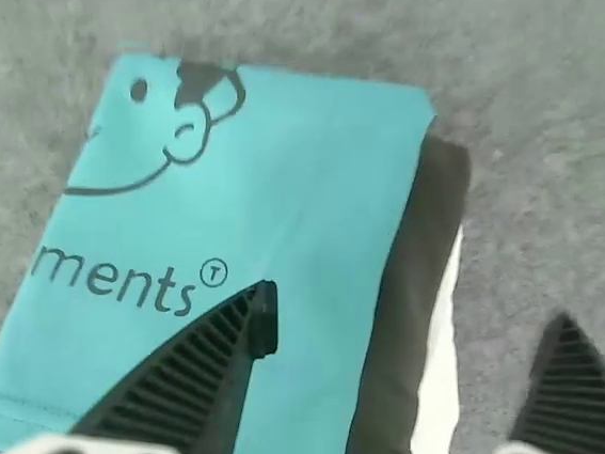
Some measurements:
Of the two, the spot at (x=495, y=98) and the spot at (x=314, y=102), the farther is the spot at (x=495, y=98).
By my estimate, the teal shirt at (x=252, y=240) is 192 millimetres from the camera.
The depth at the black shirt at (x=416, y=283) is 199 millimetres.
Comparing the spot at (x=582, y=136) with the spot at (x=136, y=236), the object at greater depth is the spot at (x=582, y=136).
Seen from the camera, the spot at (x=553, y=270) lies at a depth of 287 millimetres.
The spot at (x=293, y=421) lies at roughly 180 millimetres from the camera.
